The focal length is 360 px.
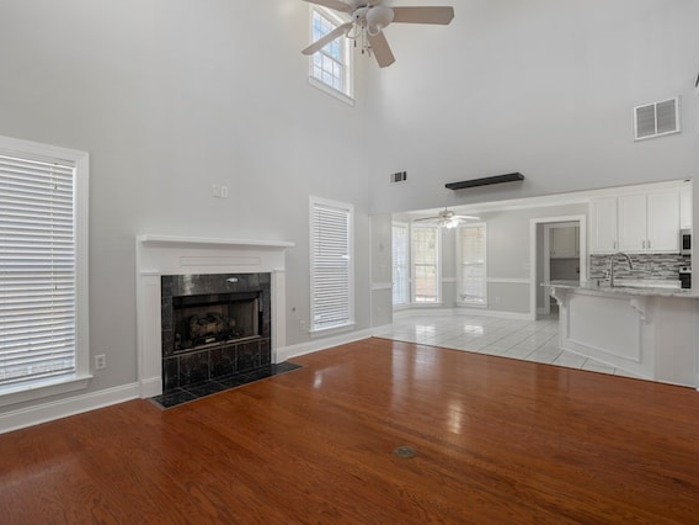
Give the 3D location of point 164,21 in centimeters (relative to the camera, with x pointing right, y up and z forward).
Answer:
(-196, 255, 377)

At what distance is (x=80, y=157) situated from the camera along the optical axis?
3.19 metres

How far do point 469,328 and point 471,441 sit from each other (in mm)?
4881

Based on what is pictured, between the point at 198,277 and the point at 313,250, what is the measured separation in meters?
1.83

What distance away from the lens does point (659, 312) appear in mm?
3917

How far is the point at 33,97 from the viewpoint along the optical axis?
2.97 metres

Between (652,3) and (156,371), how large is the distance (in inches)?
255

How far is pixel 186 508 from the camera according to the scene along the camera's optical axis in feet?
6.33

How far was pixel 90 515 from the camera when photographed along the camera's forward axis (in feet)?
6.19

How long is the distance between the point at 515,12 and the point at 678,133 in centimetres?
260

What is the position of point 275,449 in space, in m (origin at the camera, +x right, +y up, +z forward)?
(-0.53, -1.33, 2.55)

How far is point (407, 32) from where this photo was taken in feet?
19.2

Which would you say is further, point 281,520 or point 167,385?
point 167,385

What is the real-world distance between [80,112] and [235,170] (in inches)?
62.6

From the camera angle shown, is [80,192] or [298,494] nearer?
[298,494]

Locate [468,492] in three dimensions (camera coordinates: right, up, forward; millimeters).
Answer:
(681, -1318, 2051)

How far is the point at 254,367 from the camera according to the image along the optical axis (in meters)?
4.50

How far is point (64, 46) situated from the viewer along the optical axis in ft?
10.3

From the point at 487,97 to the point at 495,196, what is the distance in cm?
141

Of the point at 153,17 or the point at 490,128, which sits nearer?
the point at 153,17

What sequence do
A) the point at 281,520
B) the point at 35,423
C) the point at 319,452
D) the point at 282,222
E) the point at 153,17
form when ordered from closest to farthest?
the point at 281,520, the point at 319,452, the point at 35,423, the point at 153,17, the point at 282,222

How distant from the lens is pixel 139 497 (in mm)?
2031

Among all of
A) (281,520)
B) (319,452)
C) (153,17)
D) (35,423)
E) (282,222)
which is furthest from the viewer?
(282,222)
